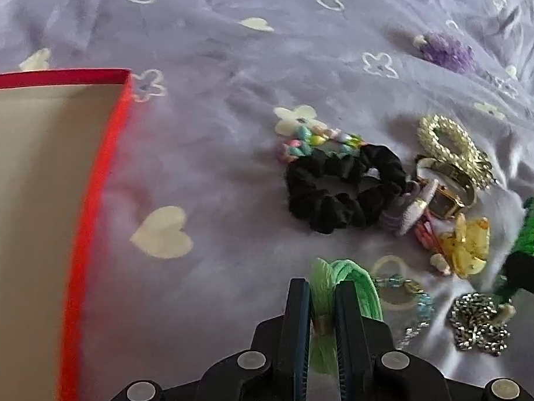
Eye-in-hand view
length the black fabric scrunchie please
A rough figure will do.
The longest measurement of the black fabric scrunchie is around 82 millimeters.
